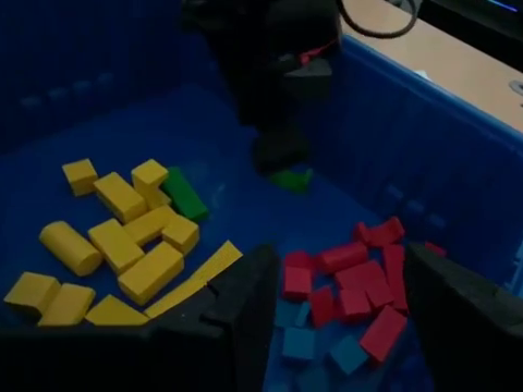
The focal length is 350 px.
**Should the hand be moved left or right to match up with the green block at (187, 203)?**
Left

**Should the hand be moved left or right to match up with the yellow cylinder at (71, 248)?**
Left

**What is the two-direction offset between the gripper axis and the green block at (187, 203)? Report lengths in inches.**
6.2 inches to the left, 4.2 inches down

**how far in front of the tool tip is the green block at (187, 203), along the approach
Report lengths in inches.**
12.4 inches

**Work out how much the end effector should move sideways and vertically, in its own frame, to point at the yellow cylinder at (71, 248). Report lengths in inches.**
9.9 inches to the left, 4.7 inches down

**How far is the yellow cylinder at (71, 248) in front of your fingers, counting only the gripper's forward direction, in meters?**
0.221 meters

